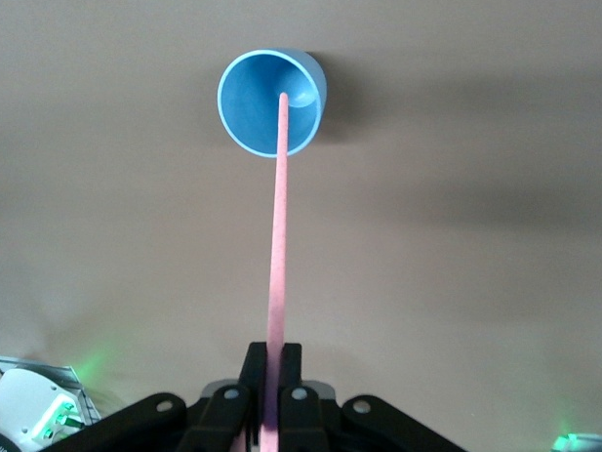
1. Find the cup. Give the pixel, then the depth in inches.
271,102, 13.8 inches
